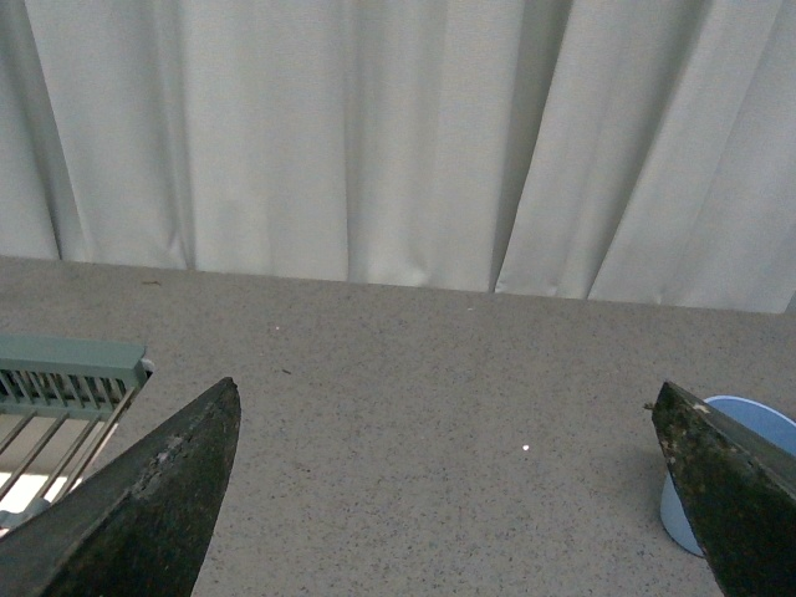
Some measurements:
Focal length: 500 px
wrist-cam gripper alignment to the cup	Right 28cm, down 20cm
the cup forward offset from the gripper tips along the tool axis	21cm
